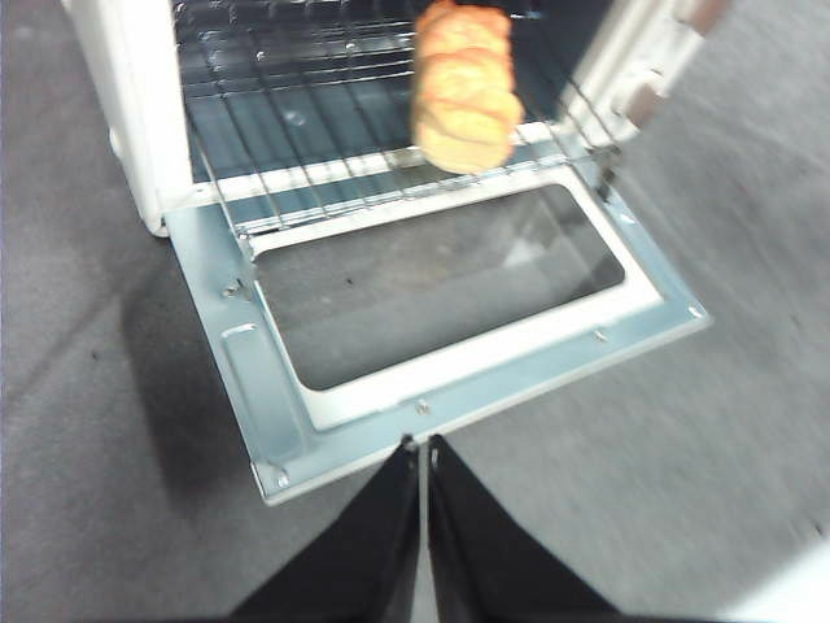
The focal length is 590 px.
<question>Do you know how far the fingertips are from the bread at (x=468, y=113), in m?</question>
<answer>0.234 m</answer>
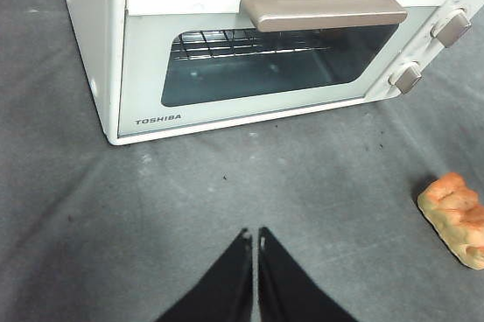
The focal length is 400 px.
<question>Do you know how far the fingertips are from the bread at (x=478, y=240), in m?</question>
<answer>0.360 m</answer>
